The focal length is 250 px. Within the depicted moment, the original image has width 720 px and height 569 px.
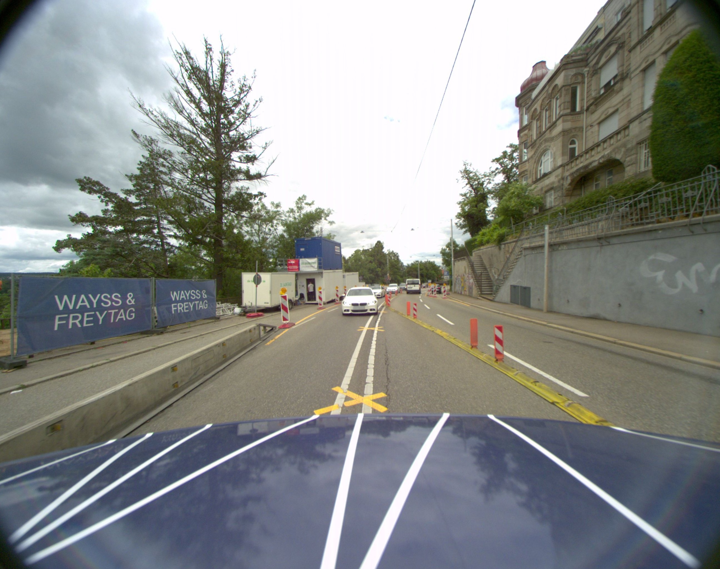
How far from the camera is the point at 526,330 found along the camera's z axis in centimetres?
887

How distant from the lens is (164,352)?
7.30m

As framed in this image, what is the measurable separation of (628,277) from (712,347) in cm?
270

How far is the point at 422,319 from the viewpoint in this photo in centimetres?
1181

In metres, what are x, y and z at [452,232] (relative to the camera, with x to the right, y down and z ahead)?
(12.41, -7.49, 34.37)

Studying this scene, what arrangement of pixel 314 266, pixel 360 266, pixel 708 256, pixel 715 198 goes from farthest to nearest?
pixel 360 266 → pixel 314 266 → pixel 715 198 → pixel 708 256

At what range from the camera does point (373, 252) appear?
66500 millimetres

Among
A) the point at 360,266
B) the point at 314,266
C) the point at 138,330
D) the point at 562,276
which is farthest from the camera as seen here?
the point at 360,266

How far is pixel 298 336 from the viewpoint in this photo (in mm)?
8452

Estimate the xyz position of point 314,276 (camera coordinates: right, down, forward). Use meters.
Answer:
(-4.03, -0.90, 21.67)

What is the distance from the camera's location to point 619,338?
669 centimetres

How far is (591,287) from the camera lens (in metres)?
9.02

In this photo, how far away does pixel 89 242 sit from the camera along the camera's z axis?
39.0 feet

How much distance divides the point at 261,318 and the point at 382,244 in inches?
2282

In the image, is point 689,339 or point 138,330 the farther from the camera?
point 138,330

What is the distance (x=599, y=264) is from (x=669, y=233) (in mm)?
2259

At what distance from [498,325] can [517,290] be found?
611cm

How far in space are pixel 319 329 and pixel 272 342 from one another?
88.1 inches

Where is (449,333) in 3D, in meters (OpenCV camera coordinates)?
(2.91, 1.52, 8.37)

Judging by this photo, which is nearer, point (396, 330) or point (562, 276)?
point (396, 330)

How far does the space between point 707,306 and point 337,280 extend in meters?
21.9

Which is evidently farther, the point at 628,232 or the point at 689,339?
the point at 628,232

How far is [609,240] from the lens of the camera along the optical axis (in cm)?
811
